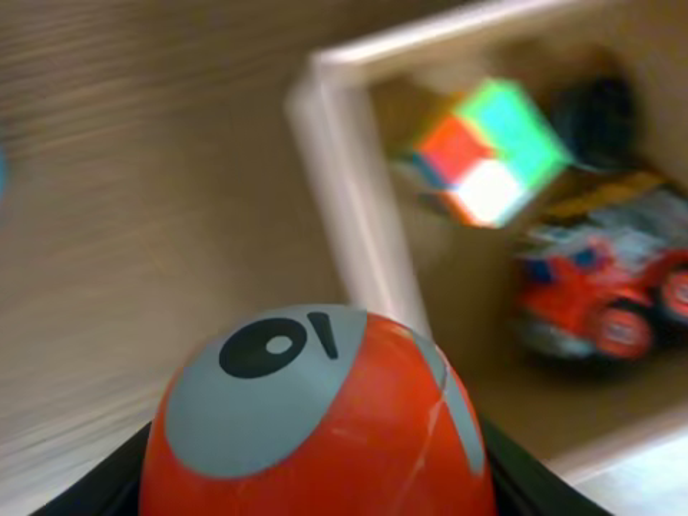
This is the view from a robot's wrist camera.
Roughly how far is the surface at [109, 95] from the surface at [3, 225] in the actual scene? Around 87 millimeters
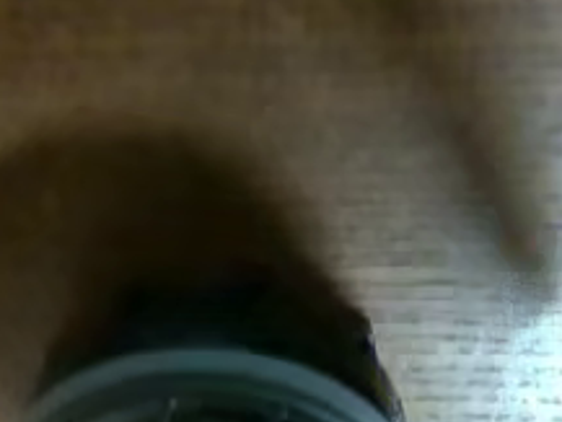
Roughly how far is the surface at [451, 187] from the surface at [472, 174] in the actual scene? Around 3 millimeters
